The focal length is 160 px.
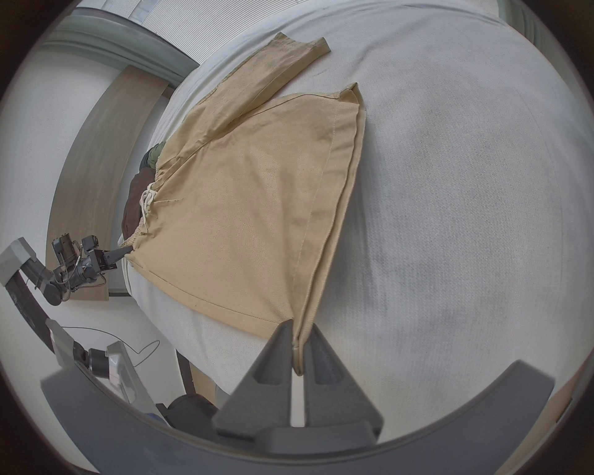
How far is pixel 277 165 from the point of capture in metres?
0.154

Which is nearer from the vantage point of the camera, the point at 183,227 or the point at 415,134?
the point at 415,134

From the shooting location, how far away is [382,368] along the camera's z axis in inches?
3.88

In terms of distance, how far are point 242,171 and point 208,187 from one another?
73 millimetres

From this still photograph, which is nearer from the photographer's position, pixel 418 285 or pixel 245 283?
pixel 418 285

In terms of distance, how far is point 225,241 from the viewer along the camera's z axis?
0.178m

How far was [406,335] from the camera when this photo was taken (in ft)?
0.312

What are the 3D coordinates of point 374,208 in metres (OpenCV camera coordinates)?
(0.062, -0.023, 0.118)

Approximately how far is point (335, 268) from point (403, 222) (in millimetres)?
64

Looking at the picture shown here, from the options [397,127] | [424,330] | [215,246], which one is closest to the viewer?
[424,330]

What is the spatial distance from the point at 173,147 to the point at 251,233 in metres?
0.322

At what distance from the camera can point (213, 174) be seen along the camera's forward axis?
0.214 m

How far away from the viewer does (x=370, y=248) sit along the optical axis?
0.382ft

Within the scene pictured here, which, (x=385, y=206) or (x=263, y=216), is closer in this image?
(x=385, y=206)

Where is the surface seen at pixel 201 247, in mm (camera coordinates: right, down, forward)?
(-128, 14, 196)

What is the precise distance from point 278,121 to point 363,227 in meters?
0.154

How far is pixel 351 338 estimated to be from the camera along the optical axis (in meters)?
0.114

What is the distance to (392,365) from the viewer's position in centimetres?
9.6

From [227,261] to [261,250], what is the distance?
0.171ft

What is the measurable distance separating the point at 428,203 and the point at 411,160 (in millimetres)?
38

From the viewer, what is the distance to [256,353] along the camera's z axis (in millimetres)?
155

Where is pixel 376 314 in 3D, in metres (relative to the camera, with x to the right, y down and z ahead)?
(0.061, 0.059, 0.108)

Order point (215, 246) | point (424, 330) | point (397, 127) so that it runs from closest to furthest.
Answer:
point (424, 330) → point (397, 127) → point (215, 246)
